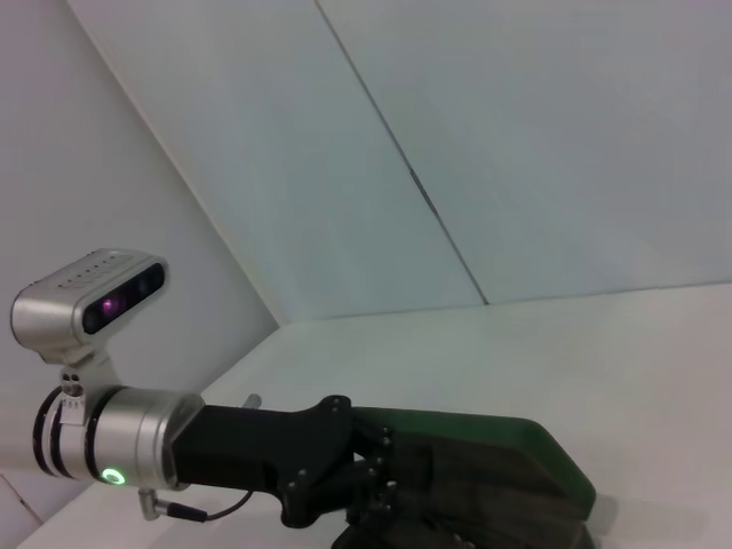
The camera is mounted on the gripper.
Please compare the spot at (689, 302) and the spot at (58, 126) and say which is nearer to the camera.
the spot at (689, 302)
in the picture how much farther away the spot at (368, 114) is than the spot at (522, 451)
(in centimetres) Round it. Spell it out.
twenty-eight centimetres
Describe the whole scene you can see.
A silver robot arm with a black gripper and a mounted camera reaches in from the left over a pale surface. A green and dark object is beside the gripper, near the bottom of the view. Plain, light-coloured wall panels with a dark seam between them stand behind.
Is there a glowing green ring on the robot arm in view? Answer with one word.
Yes
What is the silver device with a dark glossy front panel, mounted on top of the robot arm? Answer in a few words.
A camera
